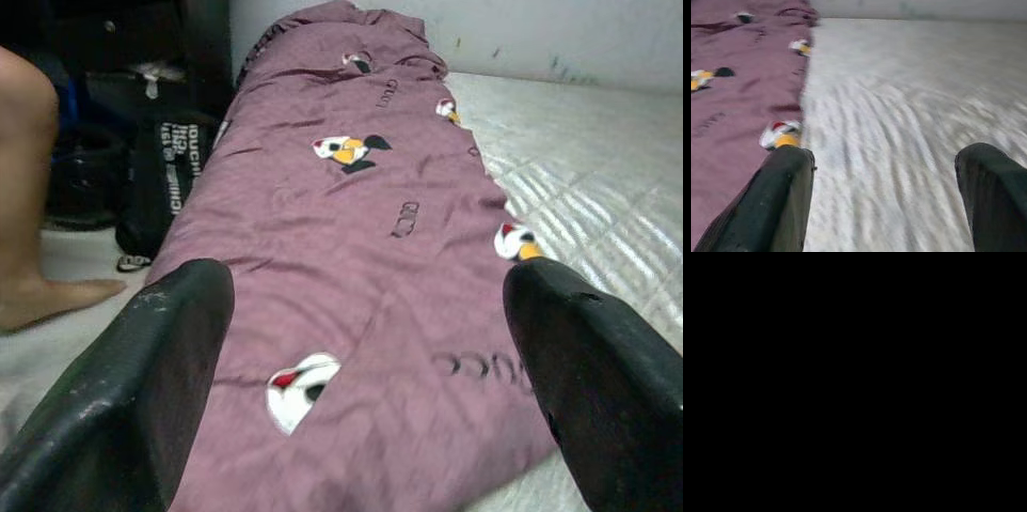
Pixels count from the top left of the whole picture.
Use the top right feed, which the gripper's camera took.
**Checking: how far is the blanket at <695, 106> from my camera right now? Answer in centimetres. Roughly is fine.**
About 61 centimetres from the camera.

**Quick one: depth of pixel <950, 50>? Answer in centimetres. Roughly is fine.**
I'd estimate 102 centimetres.

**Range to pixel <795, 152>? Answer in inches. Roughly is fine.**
About 3 inches from the camera.

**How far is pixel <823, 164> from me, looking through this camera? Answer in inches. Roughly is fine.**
Pixel <823, 164> sits about 20 inches away.

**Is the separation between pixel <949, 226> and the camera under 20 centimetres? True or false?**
false

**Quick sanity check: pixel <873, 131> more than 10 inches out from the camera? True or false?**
true

